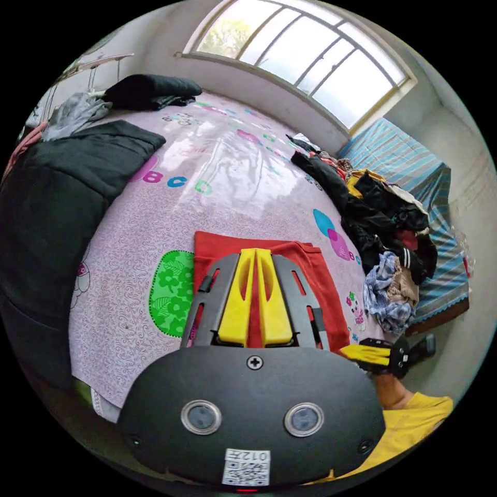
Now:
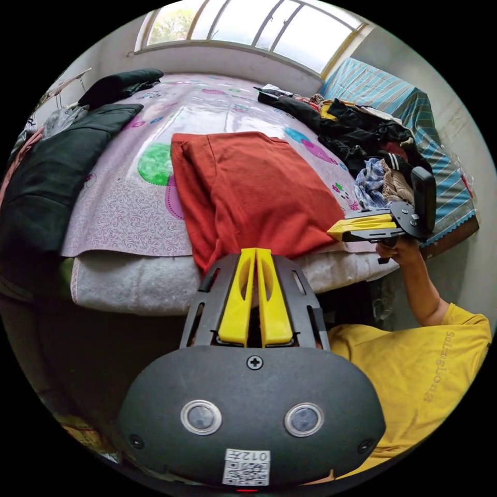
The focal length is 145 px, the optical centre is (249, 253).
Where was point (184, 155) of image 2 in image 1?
hidden
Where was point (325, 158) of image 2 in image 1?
[345, 254]
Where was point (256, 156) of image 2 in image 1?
hidden
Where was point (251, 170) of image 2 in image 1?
hidden
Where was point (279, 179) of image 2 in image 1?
hidden
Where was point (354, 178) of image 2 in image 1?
[365, 275]
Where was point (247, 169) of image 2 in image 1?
hidden
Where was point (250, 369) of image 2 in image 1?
on the gripper
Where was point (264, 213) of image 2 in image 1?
hidden
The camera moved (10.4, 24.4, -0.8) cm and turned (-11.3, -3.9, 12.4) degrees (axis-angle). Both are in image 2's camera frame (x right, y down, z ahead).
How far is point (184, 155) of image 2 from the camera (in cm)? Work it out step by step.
In image 1: hidden, so can't triangulate
Estimated depth ~ 24.9 cm
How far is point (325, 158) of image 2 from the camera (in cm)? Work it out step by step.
In image 1: (345, 254)
Lens distortion: too large to triangulate
Estimated depth ~ 54.4 cm
